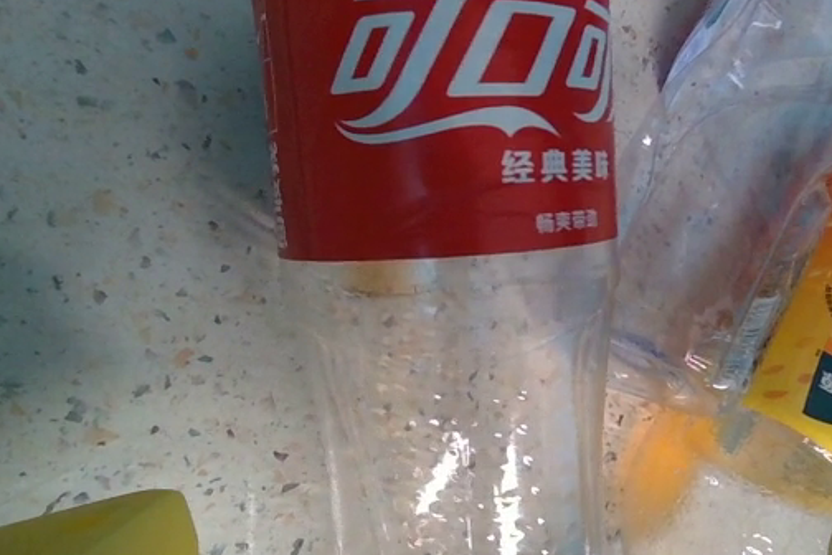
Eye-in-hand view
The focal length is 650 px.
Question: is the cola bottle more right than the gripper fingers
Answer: no

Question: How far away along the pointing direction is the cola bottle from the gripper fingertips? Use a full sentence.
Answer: The remaining forward travel before the fingers are even with the cola bottle is 1.0 inches.

